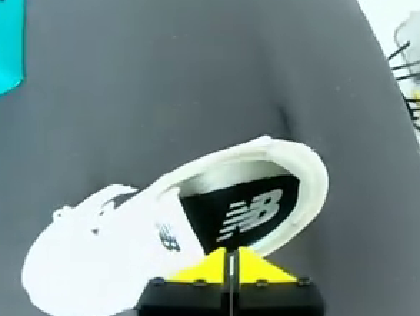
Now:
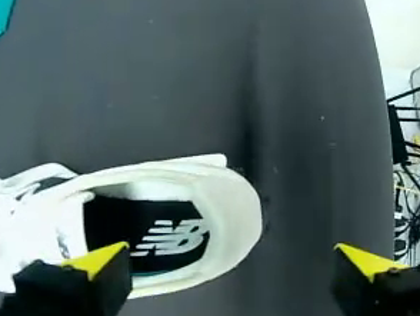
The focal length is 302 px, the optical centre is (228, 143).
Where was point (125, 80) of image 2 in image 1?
[160, 94]
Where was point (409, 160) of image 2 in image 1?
[415, 115]
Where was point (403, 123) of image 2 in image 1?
[400, 82]
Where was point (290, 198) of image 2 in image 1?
[333, 159]
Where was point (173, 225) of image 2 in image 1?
[247, 204]
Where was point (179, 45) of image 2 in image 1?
[200, 52]
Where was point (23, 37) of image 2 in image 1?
[45, 80]
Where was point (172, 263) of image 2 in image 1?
[259, 235]
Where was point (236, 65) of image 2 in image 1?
[255, 57]
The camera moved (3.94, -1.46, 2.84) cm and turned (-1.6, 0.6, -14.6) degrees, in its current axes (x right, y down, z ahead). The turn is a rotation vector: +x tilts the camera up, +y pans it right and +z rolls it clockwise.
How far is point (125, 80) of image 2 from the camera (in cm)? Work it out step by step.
Match in image 1: (160, 94)
Lens distortion: too large to triangulate
Depth ≈ 25.9 cm
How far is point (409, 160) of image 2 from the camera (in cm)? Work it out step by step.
Match in image 1: (415, 115)
Lens distortion: too large to triangulate
Depth ≈ 90.7 cm
